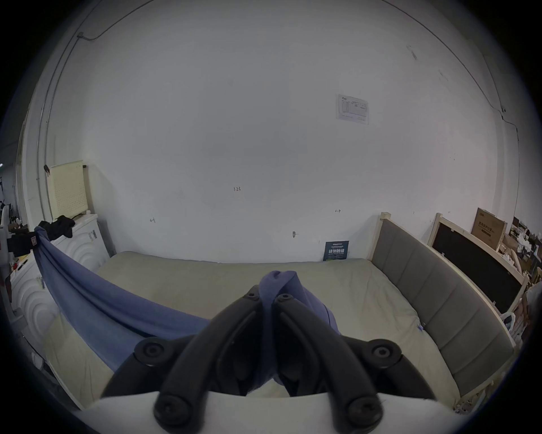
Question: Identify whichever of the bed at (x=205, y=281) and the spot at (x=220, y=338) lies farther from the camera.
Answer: Looks like the bed at (x=205, y=281).

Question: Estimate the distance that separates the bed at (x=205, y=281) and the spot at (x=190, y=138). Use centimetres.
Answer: The distance is about 80.3 centimetres.

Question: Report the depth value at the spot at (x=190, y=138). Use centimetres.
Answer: Looks like 76.8 centimetres.

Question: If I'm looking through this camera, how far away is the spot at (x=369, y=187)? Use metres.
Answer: About 0.895 metres.

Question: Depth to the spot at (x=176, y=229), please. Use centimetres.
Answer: The depth is 94.7 centimetres.

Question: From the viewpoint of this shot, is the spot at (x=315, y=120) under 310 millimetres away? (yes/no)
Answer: no

